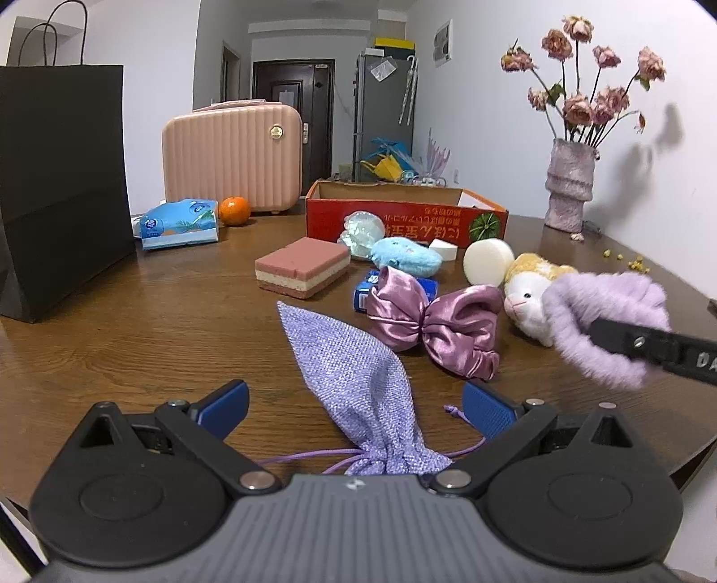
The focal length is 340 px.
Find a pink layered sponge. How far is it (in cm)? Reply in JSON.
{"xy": [303, 267], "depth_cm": 34.5}
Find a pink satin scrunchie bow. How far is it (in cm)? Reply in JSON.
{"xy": [430, 327], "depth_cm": 25.1}
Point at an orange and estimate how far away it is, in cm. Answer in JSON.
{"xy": [234, 210], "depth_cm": 59.3}
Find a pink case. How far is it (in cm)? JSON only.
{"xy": [233, 157], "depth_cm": 61.3}
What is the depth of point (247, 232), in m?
0.568
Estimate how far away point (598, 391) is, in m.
0.223
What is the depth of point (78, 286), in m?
0.354
